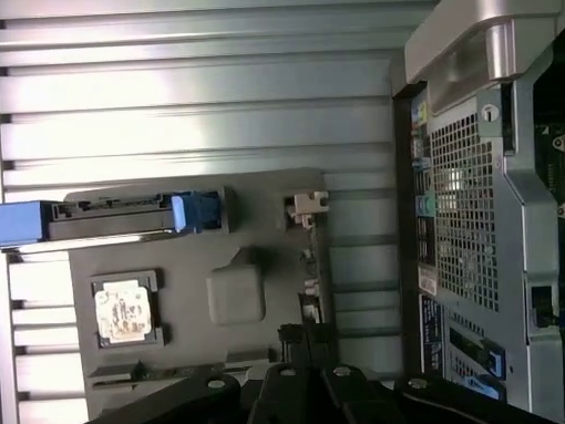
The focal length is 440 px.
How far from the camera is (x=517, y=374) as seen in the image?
0.217m

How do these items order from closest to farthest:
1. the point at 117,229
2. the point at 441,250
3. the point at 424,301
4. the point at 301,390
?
the point at 301,390 < the point at 117,229 < the point at 441,250 < the point at 424,301

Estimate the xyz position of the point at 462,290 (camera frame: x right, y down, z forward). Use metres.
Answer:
(0.114, 0.050, 0.276)

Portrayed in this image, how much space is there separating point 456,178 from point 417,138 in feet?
0.246

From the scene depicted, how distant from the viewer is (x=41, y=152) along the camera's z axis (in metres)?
0.364

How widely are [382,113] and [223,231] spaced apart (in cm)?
16.8

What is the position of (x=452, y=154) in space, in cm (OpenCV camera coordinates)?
(11.0, -3.7, 28.3)

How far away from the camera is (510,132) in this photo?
0.733 ft

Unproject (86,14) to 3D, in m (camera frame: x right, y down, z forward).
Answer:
(-0.165, -0.166, 0.363)

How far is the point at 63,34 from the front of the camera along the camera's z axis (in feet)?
1.190

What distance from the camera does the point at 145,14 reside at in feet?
1.192

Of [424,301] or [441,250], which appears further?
[424,301]

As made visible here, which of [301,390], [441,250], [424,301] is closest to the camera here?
[301,390]

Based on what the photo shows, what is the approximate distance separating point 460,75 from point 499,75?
5.1 centimetres

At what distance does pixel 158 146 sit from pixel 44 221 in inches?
6.50

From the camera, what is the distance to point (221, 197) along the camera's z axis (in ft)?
1.067

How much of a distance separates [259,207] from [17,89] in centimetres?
22.9

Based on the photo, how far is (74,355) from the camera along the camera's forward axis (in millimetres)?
367

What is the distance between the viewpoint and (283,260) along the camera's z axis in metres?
0.360

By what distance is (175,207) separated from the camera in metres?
0.205

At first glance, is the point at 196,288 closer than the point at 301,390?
No

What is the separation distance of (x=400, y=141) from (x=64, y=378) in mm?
345

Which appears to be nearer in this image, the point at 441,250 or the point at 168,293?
the point at 441,250
